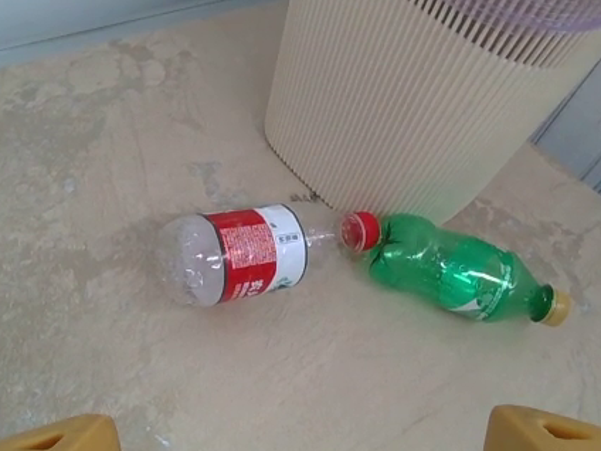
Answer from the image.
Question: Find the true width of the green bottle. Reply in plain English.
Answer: Somewhere near 2 inches.

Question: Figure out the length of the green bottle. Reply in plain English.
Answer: Probably 7 inches.

